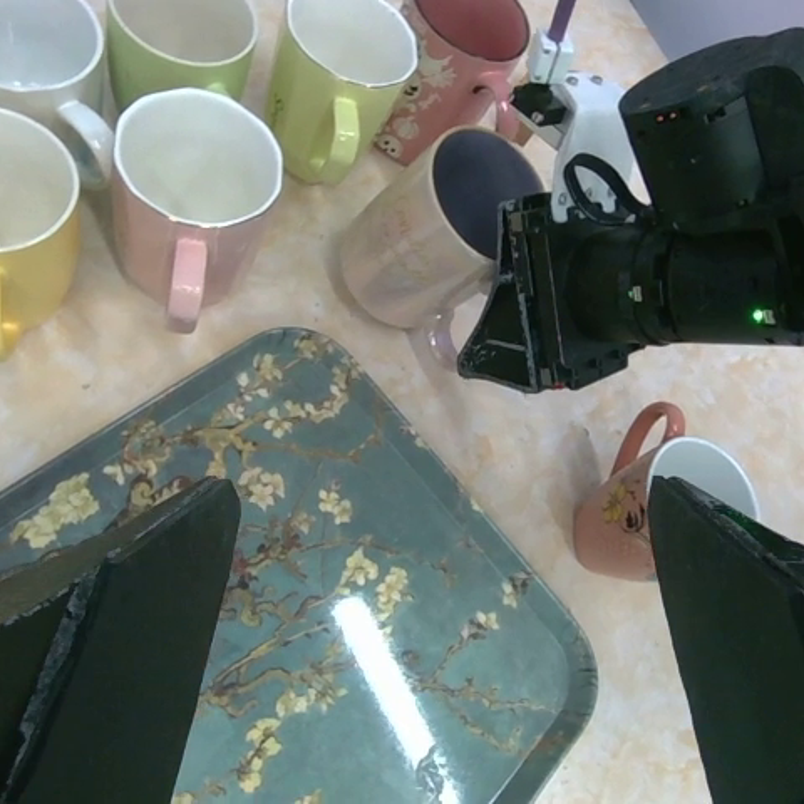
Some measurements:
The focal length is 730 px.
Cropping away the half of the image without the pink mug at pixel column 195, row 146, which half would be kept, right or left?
left
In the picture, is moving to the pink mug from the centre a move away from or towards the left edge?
towards
